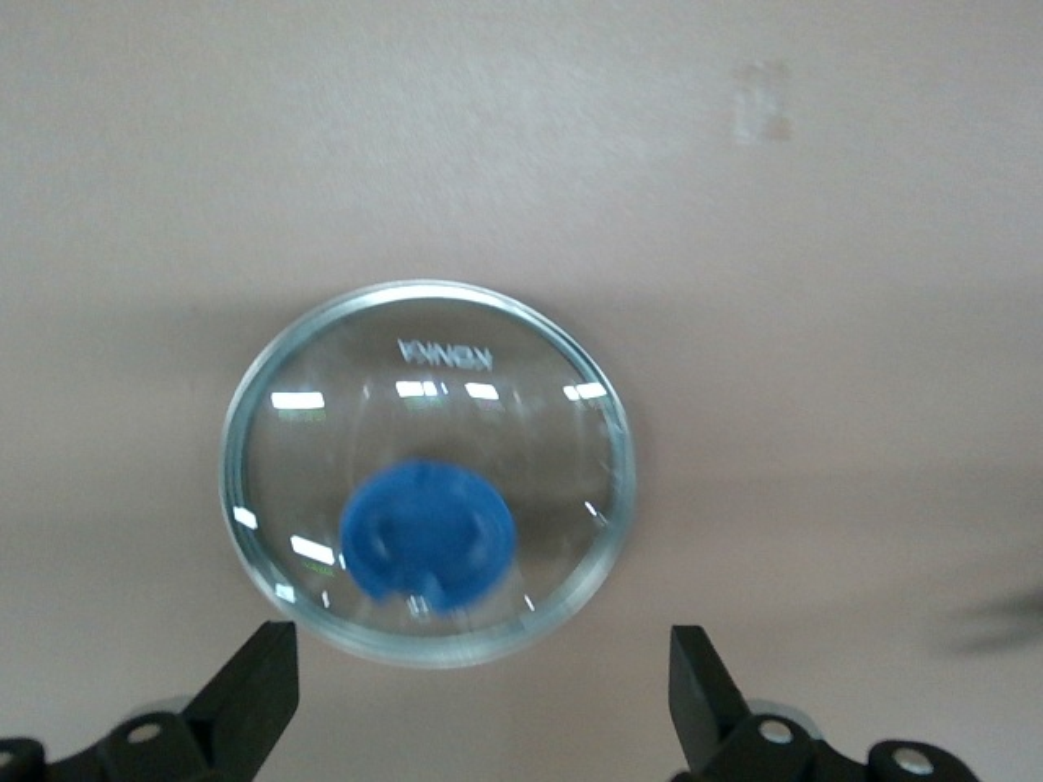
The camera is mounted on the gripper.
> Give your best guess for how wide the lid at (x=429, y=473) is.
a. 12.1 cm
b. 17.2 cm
b.
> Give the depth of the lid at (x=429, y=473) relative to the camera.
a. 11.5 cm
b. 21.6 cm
b.
